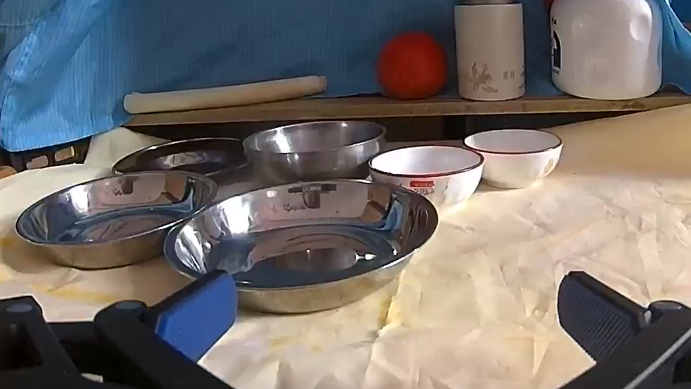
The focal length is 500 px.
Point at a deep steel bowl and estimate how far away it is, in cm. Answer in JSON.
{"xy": [306, 247], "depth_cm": 31.2}
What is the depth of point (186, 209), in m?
0.35
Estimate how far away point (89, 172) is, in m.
0.47
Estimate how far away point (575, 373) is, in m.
0.18
